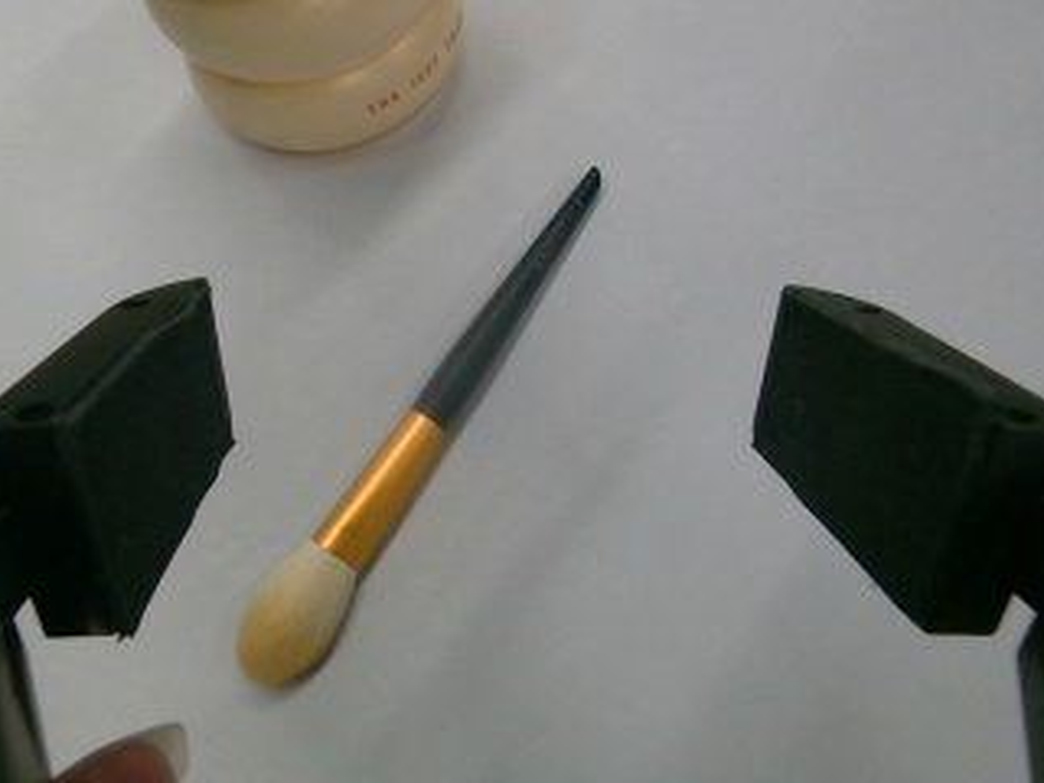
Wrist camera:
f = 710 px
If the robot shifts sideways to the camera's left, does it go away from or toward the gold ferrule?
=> toward
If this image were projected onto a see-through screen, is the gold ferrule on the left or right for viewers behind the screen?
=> right
